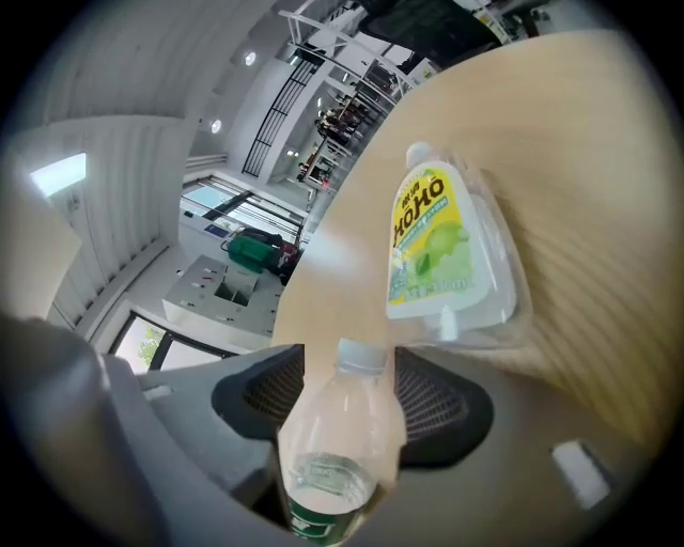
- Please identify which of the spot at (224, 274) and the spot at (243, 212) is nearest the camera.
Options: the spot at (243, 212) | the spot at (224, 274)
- the spot at (224, 274)
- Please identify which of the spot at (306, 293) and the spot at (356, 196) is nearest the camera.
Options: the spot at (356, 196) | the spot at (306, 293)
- the spot at (356, 196)
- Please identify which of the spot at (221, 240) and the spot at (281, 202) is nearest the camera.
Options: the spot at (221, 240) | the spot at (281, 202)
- the spot at (221, 240)
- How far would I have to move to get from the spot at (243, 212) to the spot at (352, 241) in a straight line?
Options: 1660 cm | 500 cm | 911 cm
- 500 cm
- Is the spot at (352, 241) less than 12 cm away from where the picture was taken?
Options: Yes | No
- No
